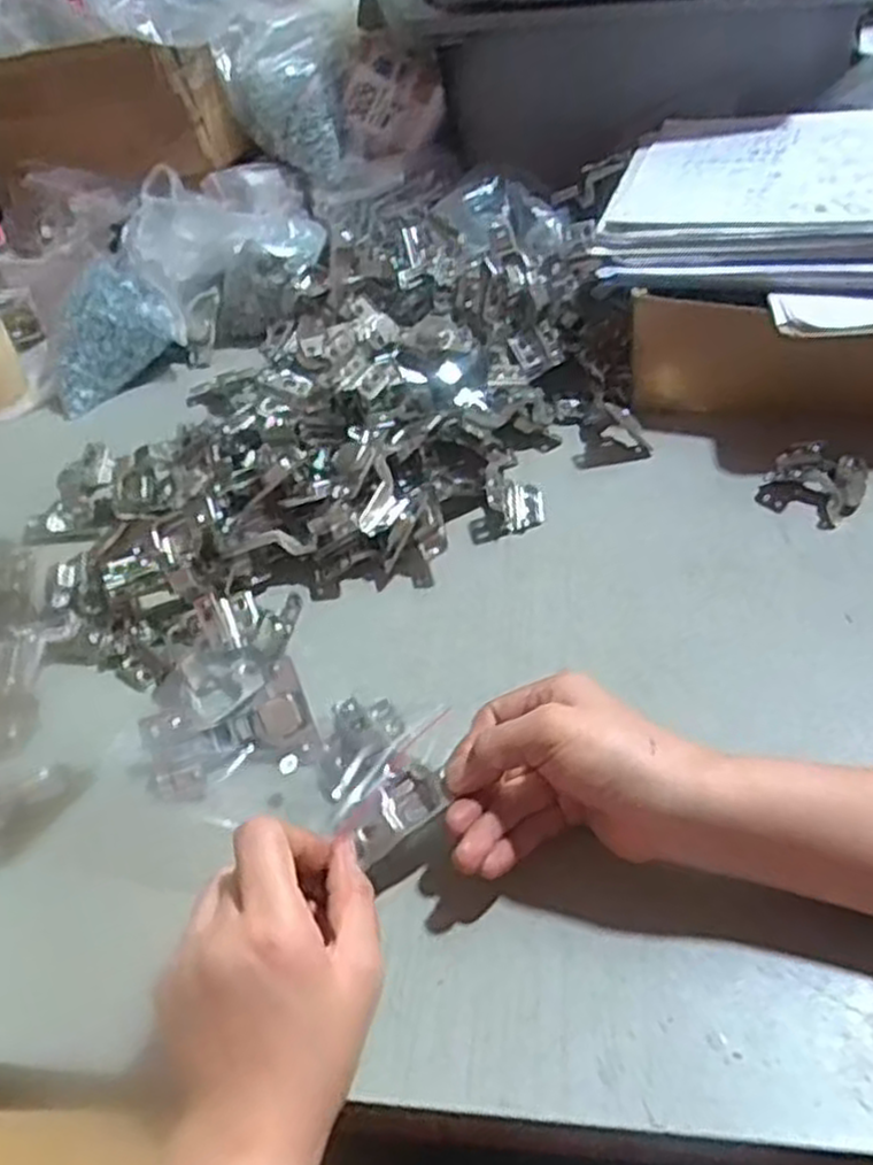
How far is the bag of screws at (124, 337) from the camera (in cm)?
79.6
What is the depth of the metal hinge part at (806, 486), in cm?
62.2
